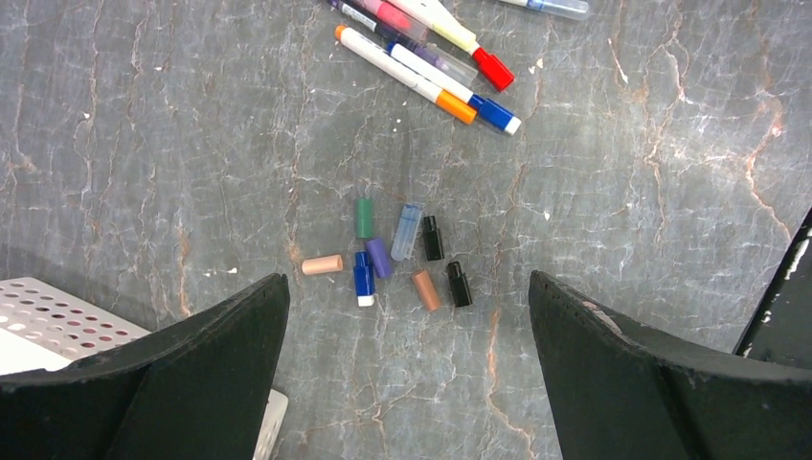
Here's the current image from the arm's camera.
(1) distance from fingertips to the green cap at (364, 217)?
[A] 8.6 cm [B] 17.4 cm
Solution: [B]
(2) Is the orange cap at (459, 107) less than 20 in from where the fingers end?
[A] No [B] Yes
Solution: [B]
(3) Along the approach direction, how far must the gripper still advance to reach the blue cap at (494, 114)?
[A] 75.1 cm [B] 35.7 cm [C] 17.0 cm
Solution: [C]
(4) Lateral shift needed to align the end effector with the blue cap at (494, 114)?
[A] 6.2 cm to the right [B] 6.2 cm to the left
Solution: [A]
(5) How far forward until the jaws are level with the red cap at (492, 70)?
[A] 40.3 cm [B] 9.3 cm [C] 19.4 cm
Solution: [C]
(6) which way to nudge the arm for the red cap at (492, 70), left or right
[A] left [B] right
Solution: [B]
